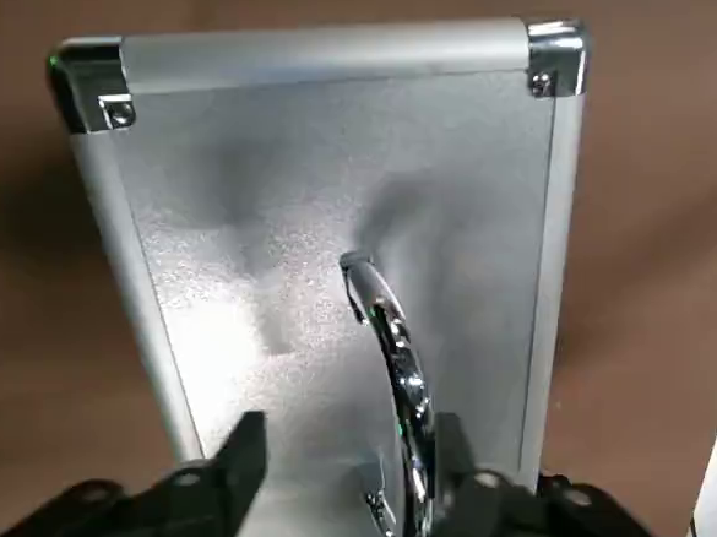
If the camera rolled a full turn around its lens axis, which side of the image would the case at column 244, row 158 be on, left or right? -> Left.
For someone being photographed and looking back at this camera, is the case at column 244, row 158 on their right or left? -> Right.
